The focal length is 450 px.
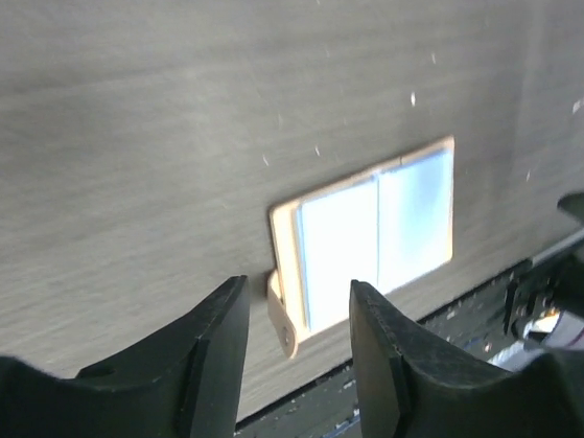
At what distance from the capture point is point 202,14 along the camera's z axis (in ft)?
0.662

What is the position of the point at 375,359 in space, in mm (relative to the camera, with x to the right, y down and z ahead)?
(17, 28, 89)

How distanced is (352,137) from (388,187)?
4.4cm

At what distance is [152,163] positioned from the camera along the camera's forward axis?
0.692 feet

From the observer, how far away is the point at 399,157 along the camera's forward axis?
30.3 cm

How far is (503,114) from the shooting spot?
1.161ft

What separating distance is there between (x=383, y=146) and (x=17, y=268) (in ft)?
0.700

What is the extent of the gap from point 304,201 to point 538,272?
338mm

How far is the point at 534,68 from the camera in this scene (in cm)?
35.8

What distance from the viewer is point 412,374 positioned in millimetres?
67

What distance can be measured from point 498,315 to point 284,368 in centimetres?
27.4

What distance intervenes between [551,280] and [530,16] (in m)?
0.295

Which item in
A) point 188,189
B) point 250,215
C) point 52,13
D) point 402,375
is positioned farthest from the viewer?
point 250,215

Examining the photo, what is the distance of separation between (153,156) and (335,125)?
108 mm

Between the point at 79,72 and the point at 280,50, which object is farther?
the point at 280,50

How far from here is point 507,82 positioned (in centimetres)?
34.4

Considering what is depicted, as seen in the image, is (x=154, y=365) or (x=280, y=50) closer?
(x=154, y=365)

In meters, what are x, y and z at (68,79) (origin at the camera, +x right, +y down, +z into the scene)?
(-0.088, -0.055, 0.181)

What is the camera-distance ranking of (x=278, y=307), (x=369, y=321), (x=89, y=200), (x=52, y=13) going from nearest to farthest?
1. (x=369, y=321)
2. (x=52, y=13)
3. (x=89, y=200)
4. (x=278, y=307)

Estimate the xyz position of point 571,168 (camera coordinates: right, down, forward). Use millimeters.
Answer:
(289, -52, 455)

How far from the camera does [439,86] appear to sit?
303 mm

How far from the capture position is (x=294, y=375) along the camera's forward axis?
1.046 ft
